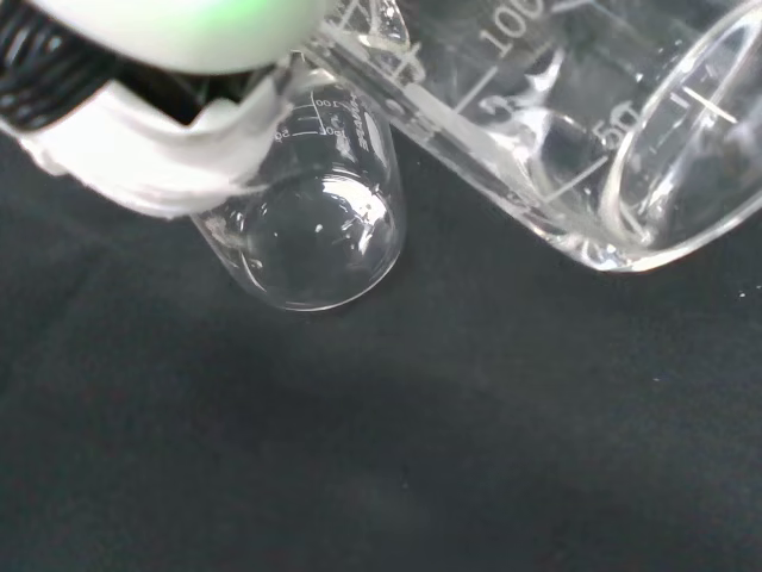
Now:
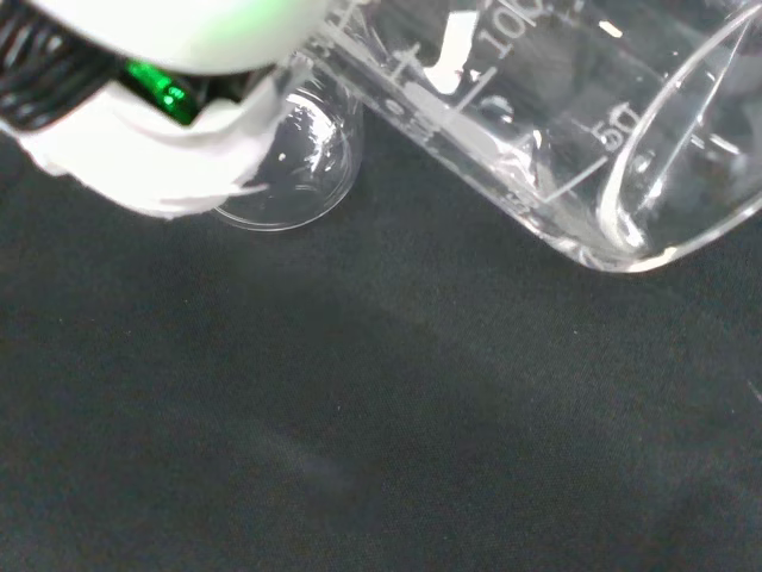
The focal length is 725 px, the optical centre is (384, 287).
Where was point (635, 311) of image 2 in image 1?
[720, 350]
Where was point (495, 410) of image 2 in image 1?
[578, 474]
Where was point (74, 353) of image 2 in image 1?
[133, 453]
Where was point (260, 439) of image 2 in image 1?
[324, 527]
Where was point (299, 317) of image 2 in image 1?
[355, 393]
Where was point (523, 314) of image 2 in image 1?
[595, 365]
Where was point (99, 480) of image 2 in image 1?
out of view
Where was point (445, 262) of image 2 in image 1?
[504, 320]
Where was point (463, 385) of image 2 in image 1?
[538, 449]
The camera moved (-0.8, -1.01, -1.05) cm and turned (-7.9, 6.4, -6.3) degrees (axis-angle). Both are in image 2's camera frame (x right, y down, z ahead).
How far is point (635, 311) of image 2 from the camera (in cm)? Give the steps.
Match in image 1: (720, 350)
Lens distortion: small
With the camera's turn undone = (720, 350) rotated by (7.9, -6.4, 6.3) degrees = (622, 280)
Parallax in y = 280 − 311 = -31 px
Pixels from centre = 280 − 287 = -7 px
Depth = (focal length × move down − pixels from centre × move ahead) ÷ parallax = (725 × (-1.01) − (-7) × (-1.05)) ÷ (-31) = (-732.25 − 7.35) ÷ (-31) = -739.6 ÷ (-31) = 23.9 cm
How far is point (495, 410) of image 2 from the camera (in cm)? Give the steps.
Match in image 1: (578, 474)
Lens distortion: small
With the camera's turn undone = (578, 474) rotated by (7.9, -6.4, 6.3) degrees = (474, 382)
Parallax in y = 382 − 410 = -28 px
Pixels from centre = 382 − 287 = 95 px
Depth = (focal length × move down − pixels from centre × move ahead) ÷ parallax = (725 × (-1.01) − 95 × (-1.05)) ÷ (-28) = (-732.25 − (-99.75)) ÷ (-28) = -632.5 ÷ (-28) = 22.6 cm
